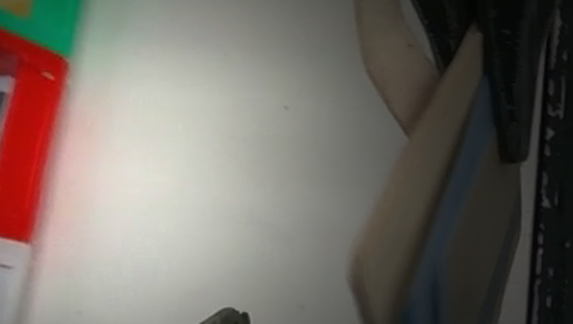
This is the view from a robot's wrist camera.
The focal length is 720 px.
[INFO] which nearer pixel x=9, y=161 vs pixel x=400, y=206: pixel x=400, y=206
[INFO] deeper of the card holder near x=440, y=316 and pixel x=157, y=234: pixel x=157, y=234
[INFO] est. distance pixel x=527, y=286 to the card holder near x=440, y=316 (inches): 13.2
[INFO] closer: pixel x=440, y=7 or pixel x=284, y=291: pixel x=440, y=7
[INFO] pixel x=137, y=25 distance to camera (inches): 20.9
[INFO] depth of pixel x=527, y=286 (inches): 17.5
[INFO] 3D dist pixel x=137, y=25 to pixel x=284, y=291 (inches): 8.3
